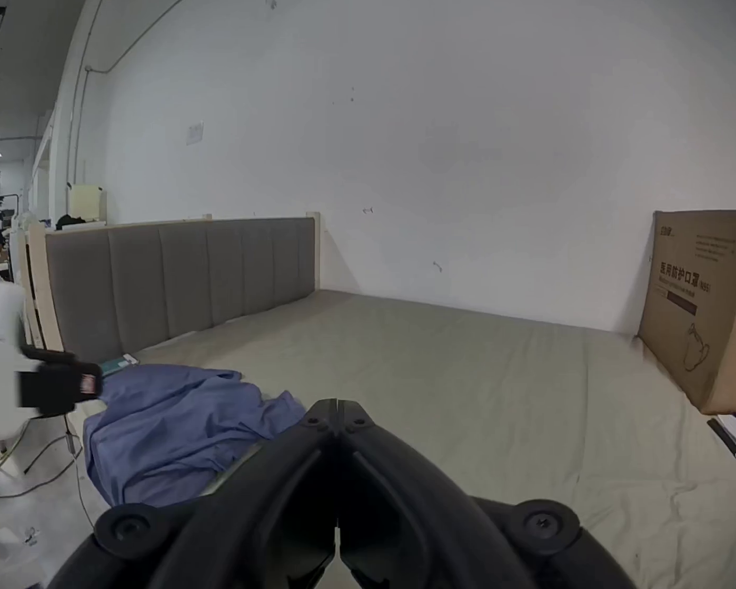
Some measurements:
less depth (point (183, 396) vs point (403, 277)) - Point (183, 396).
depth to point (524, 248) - 42.5 inches.
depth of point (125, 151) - 84.3 inches.
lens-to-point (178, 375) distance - 21.8 inches.
